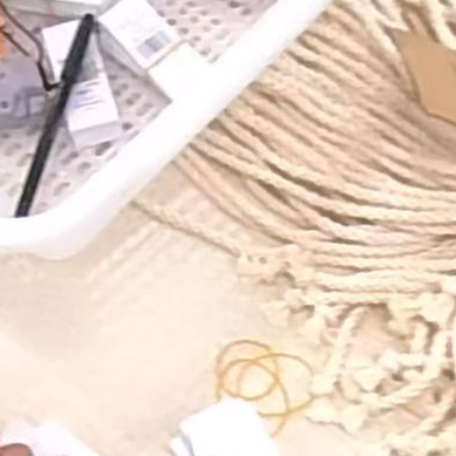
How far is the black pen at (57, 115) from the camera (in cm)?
58.1
